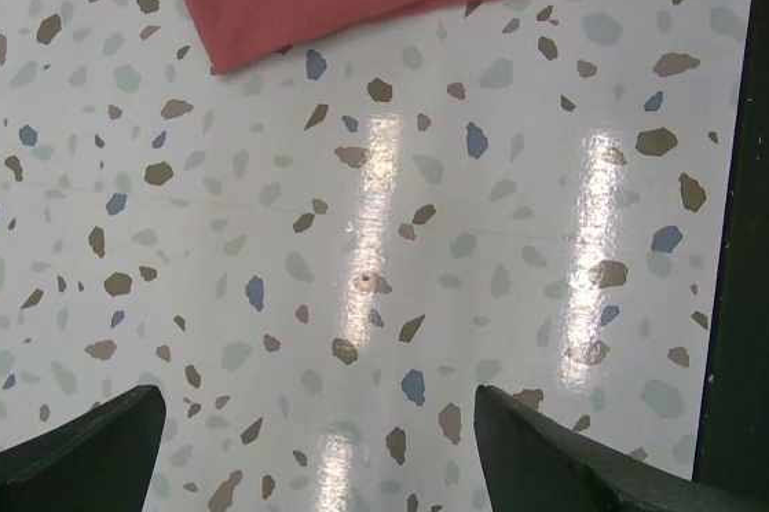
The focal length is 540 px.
Query: How far the fingers are from the salmon cloth seen at (249, 14)?
Result: around 9.8 inches
